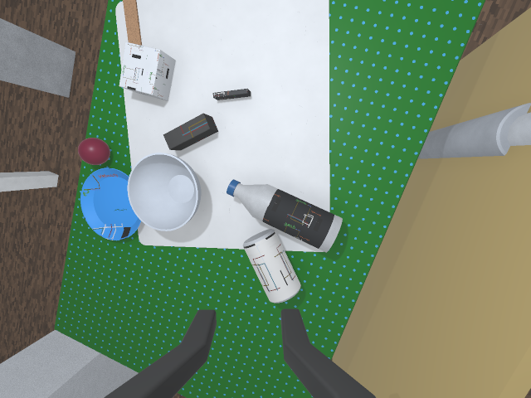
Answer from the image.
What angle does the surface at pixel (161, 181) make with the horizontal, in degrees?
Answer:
~47 degrees.
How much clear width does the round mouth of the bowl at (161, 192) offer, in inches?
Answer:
~5.4 in.
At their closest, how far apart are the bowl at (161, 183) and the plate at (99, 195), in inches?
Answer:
~1.2 in.
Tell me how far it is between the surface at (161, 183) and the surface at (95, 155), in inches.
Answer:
~5.5 in.
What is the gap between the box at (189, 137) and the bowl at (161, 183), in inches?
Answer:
~0.6 in.
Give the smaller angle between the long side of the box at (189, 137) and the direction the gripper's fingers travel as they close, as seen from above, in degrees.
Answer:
~23 degrees.
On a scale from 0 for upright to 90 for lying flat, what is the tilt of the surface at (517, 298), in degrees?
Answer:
~0 degrees.
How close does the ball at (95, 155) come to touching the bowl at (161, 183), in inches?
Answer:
~4.1 in.
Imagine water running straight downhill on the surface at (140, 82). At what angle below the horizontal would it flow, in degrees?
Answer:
~0 degrees.
